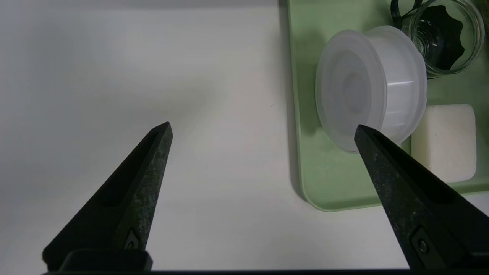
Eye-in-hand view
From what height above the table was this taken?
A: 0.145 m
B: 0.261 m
B
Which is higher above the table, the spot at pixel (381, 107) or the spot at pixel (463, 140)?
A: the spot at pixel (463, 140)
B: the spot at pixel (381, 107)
B
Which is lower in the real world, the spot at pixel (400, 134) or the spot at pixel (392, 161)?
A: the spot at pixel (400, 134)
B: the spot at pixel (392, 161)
A
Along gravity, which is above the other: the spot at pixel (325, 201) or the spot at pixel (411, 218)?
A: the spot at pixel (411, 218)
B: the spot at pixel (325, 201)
A
